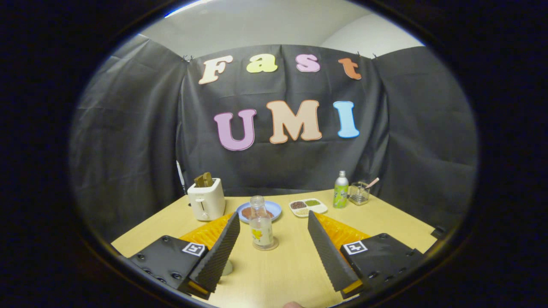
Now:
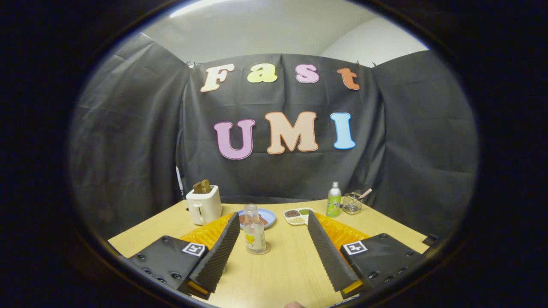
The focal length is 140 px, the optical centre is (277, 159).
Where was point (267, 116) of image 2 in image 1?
[268, 105]
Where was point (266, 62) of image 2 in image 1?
[265, 53]
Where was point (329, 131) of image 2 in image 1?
[332, 120]
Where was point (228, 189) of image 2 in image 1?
[231, 181]
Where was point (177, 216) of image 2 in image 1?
[179, 213]
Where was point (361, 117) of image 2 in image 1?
[364, 106]
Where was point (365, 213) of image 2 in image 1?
[372, 203]
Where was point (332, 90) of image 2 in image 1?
[333, 79]
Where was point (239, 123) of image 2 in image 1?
[239, 113]
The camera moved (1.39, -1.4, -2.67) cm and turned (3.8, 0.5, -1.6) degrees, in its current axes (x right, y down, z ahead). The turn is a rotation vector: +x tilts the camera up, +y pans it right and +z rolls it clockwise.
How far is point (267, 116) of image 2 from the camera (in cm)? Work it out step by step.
Same point in image 1: (268, 105)
Lens distortion: too large to triangulate
Depth ≈ 91.4 cm
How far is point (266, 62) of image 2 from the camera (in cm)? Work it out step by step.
Same point in image 1: (265, 53)
Lens distortion: too large to triangulate
Depth ≈ 89.4 cm
